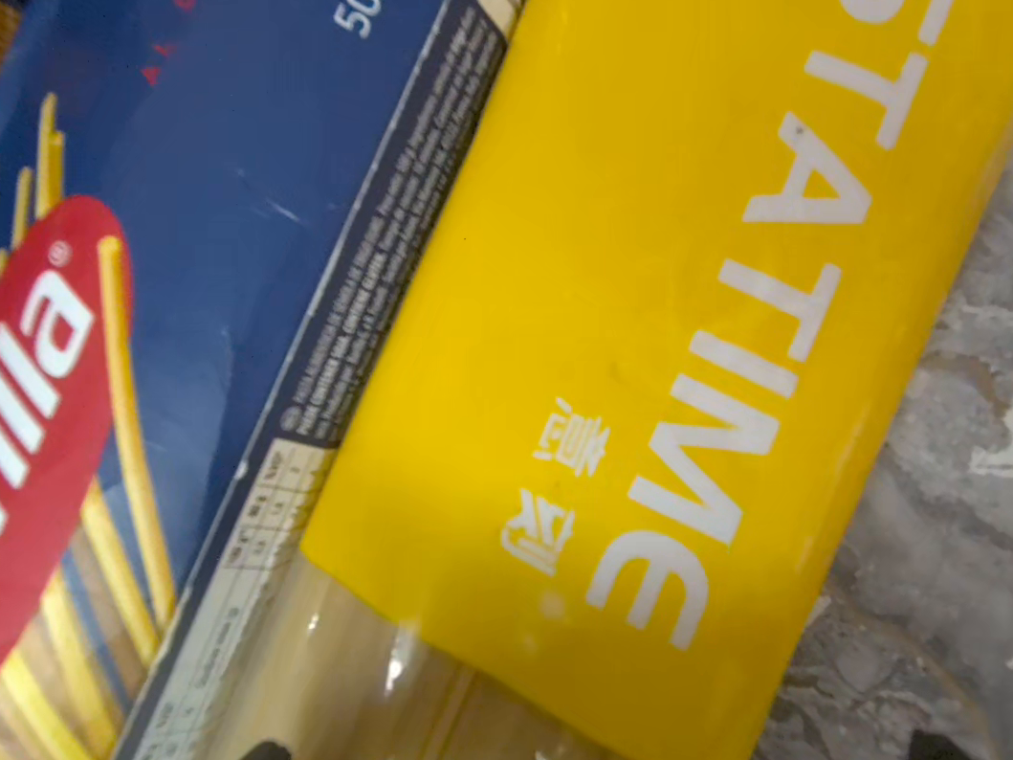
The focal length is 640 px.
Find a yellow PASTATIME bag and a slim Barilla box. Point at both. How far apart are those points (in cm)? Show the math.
Yellow PASTATIME bag: at (785, 35), depth ≈ 8.9 cm
Slim Barilla box: at (192, 199), depth ≈ 9.2 cm
Gap across the image ≈ 8.7 cm
Depth gap = 9.2 − 8.9 = 0.3 cm
Straight-line distance = √(gap across the image² + depth gap²) = √(8.7² + 0.3²) = 8.7 cm
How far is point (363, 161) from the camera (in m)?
0.095
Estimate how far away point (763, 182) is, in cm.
8.9
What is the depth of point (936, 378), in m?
0.112
